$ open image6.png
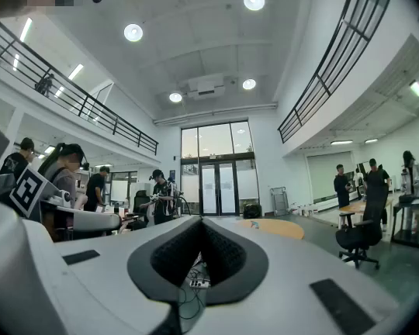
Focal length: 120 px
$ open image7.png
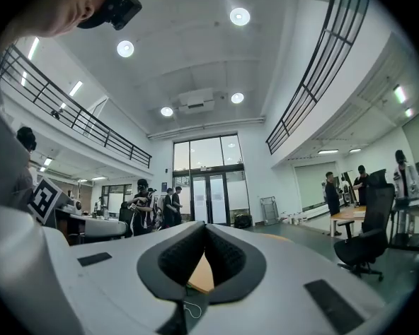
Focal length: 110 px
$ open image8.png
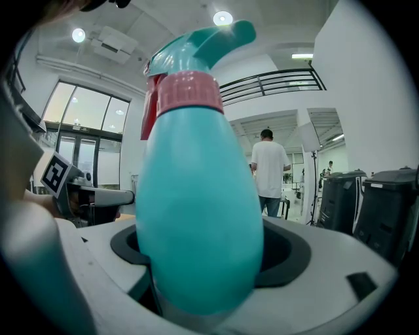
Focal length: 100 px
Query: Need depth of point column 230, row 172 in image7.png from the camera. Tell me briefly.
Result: The camera is 472 cm from point column 230, row 172 in image7.png.
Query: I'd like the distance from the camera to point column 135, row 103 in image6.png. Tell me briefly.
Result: It's roughly 388 cm from the lens.
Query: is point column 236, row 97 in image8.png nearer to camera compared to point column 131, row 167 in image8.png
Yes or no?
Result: yes
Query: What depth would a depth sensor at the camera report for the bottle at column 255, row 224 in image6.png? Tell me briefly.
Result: I'd estimate 92 cm.
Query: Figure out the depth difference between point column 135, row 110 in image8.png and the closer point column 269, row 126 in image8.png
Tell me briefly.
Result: Just about 76 cm.
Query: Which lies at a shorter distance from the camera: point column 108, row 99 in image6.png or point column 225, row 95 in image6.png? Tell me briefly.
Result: Point column 108, row 99 in image6.png is in front.
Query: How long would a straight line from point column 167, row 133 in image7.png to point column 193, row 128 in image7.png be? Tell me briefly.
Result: Straight line: 132 cm.
